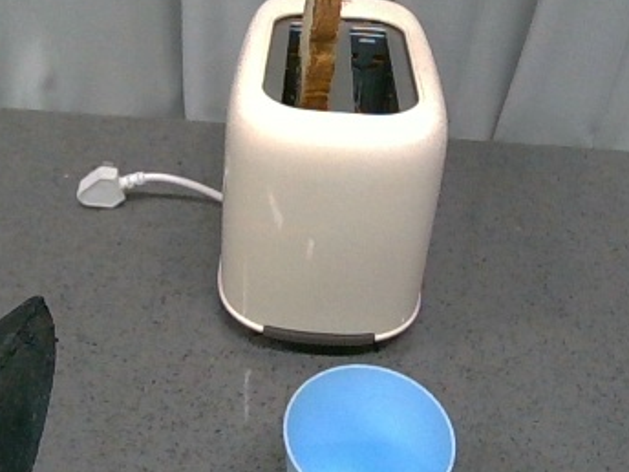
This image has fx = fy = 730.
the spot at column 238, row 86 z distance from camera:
42 cm
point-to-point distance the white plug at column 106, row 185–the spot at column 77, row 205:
3 cm
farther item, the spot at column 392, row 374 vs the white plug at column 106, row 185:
the white plug at column 106, row 185
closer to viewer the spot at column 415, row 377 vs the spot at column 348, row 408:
the spot at column 348, row 408
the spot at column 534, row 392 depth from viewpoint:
47 cm
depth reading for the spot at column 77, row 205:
59 cm
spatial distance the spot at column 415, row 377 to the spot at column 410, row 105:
17 cm
